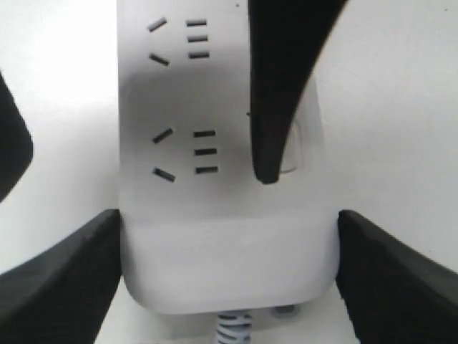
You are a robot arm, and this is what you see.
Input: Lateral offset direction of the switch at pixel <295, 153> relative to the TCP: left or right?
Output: Right.
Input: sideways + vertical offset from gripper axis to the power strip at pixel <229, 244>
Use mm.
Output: Left by 1 millimeter, then up by 9 millimeters.
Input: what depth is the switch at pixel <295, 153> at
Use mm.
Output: 113 millimeters.
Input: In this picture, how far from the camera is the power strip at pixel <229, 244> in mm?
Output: 107 millimeters.
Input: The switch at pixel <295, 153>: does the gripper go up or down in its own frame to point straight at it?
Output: Shift up.
